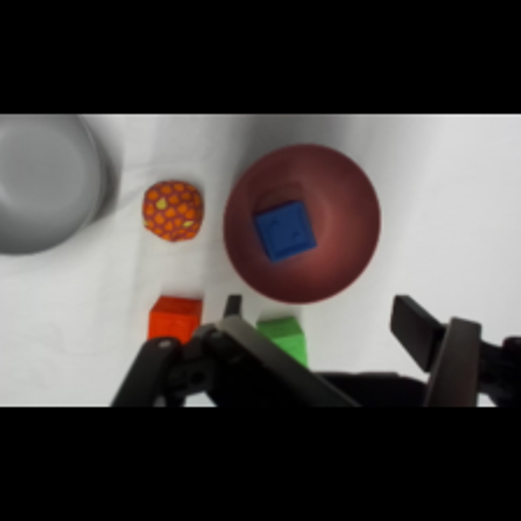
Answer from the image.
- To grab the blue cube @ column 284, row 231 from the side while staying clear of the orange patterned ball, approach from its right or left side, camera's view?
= right
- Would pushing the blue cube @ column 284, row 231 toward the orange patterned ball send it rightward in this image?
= no
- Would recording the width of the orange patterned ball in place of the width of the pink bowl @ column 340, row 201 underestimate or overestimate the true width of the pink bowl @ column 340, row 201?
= underestimate
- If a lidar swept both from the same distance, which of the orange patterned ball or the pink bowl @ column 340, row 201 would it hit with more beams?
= the pink bowl
